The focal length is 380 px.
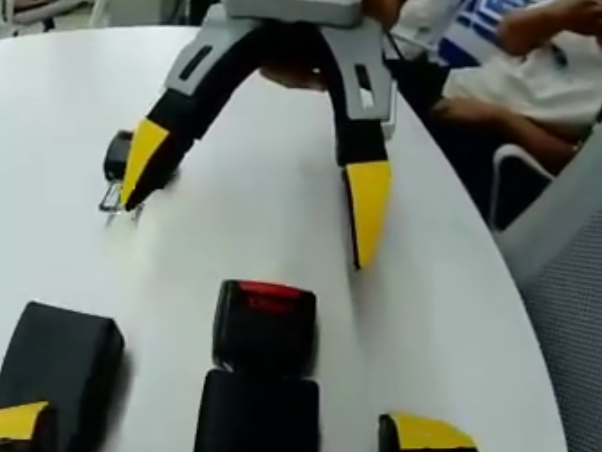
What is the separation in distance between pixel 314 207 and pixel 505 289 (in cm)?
16.6

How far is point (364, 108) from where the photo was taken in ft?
0.60

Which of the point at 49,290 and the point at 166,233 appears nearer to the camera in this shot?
the point at 49,290

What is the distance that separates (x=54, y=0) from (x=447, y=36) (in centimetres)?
240.0

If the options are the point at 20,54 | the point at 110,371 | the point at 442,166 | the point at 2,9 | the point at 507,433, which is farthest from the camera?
the point at 2,9

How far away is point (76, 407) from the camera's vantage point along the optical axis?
0.12m

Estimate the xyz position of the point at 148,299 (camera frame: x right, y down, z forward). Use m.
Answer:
(-0.084, 0.042, 0.199)

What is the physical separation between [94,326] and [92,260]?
2.87 inches

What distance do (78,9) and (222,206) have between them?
8.175ft

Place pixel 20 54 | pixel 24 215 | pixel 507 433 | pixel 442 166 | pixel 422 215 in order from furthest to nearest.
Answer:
pixel 20 54
pixel 442 166
pixel 422 215
pixel 24 215
pixel 507 433

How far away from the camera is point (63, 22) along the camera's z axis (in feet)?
6.34

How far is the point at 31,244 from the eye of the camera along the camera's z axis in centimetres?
20.3

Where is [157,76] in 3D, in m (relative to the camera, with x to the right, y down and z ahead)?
(-0.165, -0.183, 0.413)

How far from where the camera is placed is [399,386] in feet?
0.64

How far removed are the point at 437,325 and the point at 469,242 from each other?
0.325 ft

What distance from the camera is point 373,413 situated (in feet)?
0.59

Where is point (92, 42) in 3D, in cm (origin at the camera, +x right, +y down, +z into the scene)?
(-31.3, -30.1, 49.2)

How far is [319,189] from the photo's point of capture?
0.996 ft

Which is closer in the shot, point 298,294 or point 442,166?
point 298,294

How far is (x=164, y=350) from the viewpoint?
179 millimetres

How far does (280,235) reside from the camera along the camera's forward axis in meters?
0.26

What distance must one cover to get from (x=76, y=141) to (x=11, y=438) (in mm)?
291

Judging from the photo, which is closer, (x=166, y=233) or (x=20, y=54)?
(x=166, y=233)
